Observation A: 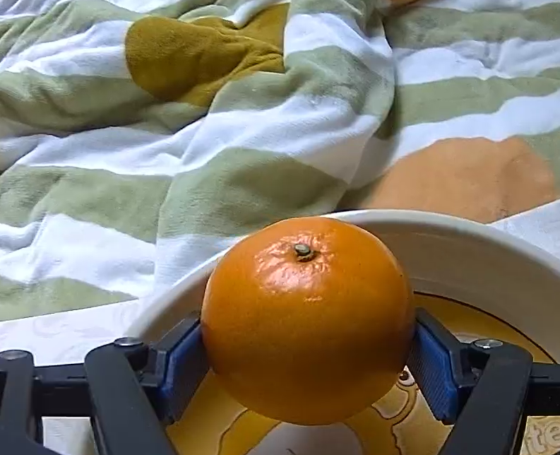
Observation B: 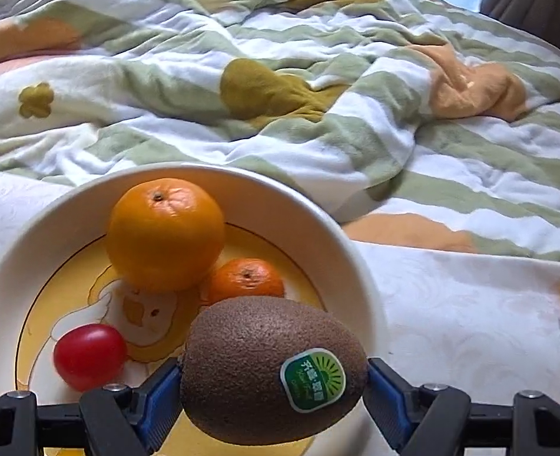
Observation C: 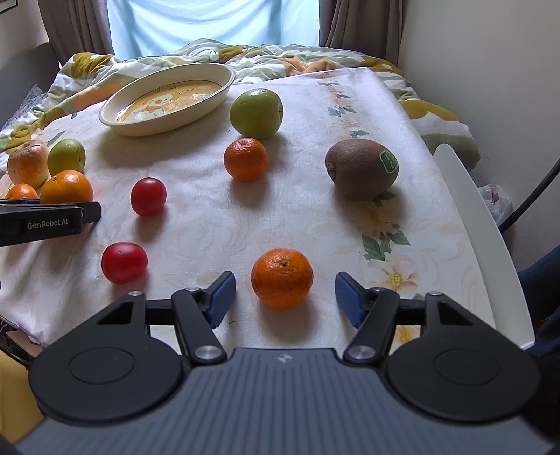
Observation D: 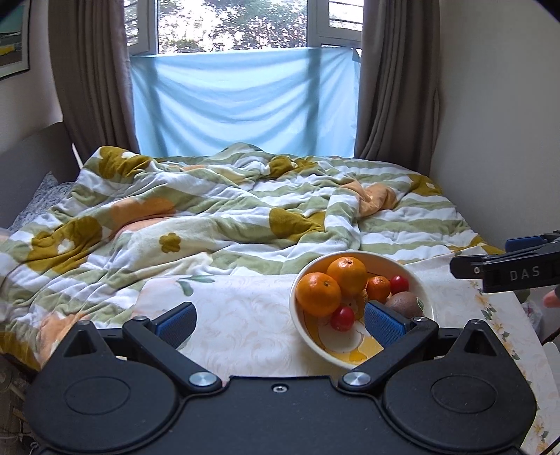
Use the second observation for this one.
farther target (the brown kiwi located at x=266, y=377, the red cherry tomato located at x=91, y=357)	the red cherry tomato
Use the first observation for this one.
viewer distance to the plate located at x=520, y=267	0.166 m
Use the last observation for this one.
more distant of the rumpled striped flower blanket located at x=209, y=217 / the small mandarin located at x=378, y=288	the rumpled striped flower blanket
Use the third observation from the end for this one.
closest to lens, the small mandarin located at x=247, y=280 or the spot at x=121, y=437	the spot at x=121, y=437
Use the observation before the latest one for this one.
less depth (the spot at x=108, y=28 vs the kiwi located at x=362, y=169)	the kiwi located at x=362, y=169
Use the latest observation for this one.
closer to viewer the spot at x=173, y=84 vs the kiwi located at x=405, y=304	the kiwi located at x=405, y=304
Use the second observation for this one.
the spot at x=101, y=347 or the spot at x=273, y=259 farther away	the spot at x=273, y=259
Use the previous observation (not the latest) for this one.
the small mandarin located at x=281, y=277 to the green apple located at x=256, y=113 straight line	0.162 m
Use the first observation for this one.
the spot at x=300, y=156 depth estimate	0.389 m
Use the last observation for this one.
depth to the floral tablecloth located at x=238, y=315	0.336 m
